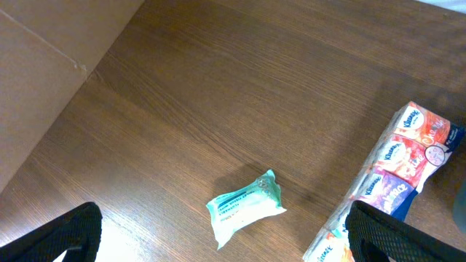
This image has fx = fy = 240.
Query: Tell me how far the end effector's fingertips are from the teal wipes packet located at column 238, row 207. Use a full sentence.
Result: From the end effector fingertips to the teal wipes packet located at column 238, row 207 it is 261 mm.
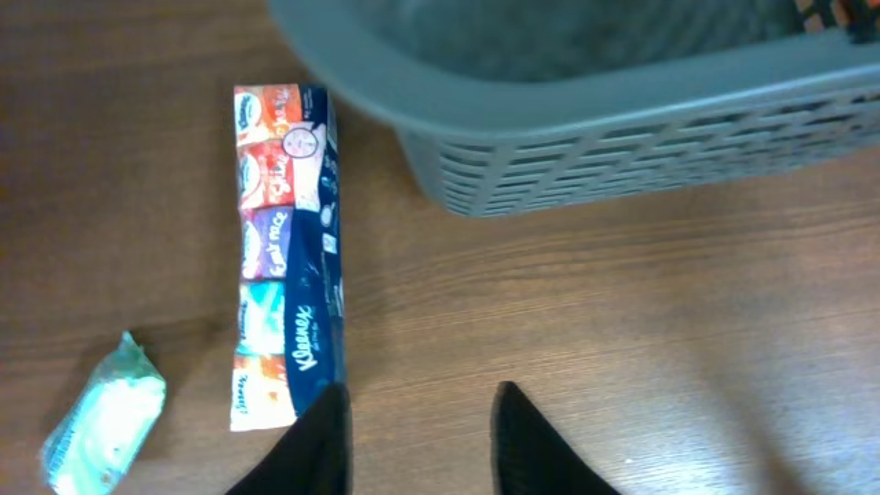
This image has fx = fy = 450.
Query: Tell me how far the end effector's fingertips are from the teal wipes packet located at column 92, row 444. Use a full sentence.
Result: From the end effector fingertips to the teal wipes packet located at column 92, row 444 it is 358 mm.
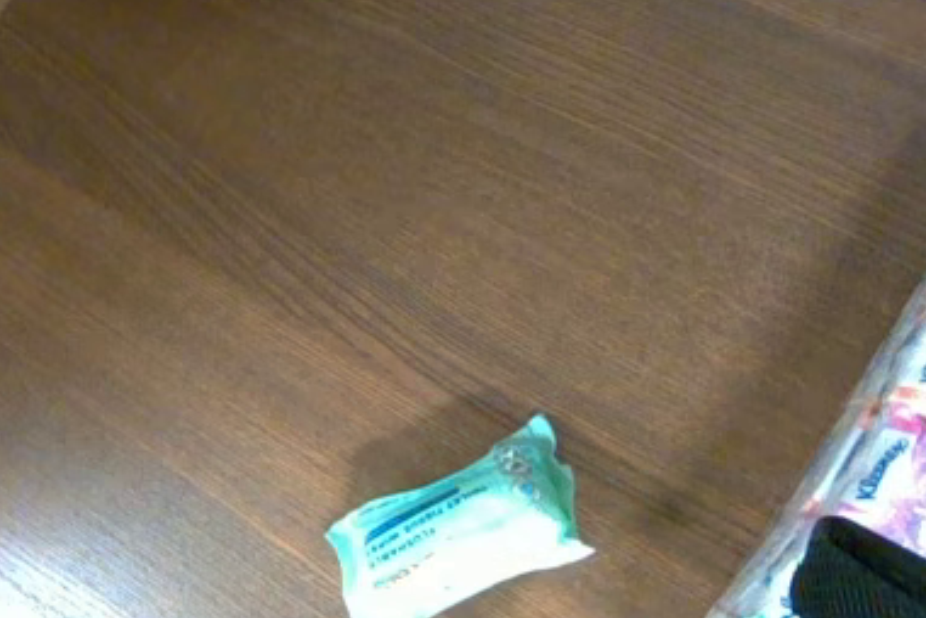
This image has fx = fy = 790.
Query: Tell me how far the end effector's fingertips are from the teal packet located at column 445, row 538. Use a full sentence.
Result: From the end effector fingertips to the teal packet located at column 445, row 538 it is 254 mm.
